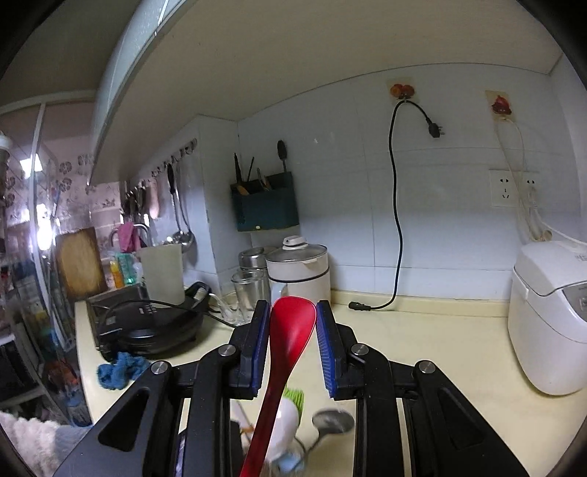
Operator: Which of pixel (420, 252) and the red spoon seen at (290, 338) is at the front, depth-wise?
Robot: red spoon seen at (290, 338)
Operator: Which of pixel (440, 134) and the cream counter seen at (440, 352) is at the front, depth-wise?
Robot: cream counter seen at (440, 352)
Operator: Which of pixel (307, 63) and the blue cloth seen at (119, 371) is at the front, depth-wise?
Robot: blue cloth seen at (119, 371)
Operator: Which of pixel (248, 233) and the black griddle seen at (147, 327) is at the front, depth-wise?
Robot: black griddle seen at (147, 327)
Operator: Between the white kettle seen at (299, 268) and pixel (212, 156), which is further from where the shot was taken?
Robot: pixel (212, 156)
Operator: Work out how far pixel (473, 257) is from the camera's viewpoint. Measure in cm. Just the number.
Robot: 42.9
